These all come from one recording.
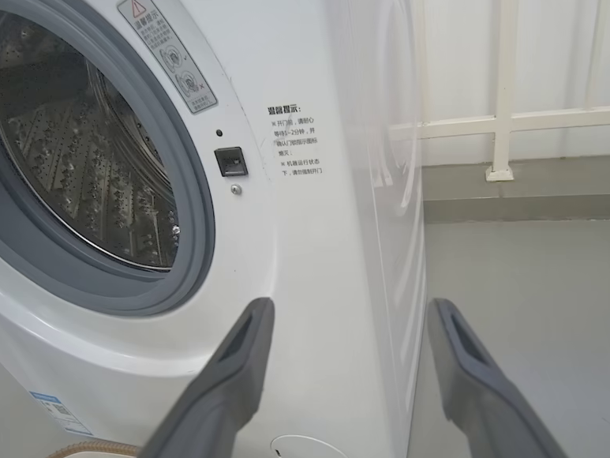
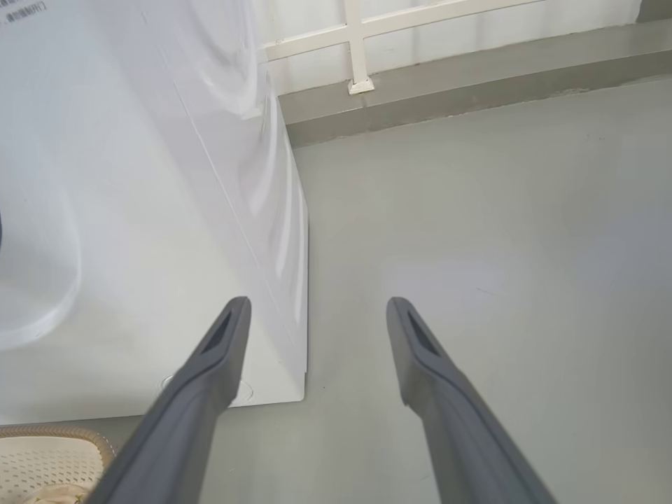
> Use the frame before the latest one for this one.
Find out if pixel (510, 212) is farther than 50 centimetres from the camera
Yes.
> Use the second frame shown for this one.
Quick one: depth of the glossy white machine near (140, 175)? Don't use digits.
Nineteen centimetres.
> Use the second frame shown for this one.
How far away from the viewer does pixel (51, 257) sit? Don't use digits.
Twenty-six centimetres.
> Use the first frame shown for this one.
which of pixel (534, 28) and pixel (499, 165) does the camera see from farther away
Pixel (499, 165).
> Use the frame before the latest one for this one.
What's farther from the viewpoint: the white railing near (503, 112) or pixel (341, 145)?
The white railing near (503, 112).
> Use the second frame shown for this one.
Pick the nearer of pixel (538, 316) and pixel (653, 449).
Pixel (653, 449).
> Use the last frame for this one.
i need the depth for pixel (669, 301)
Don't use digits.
Forty-five centimetres.
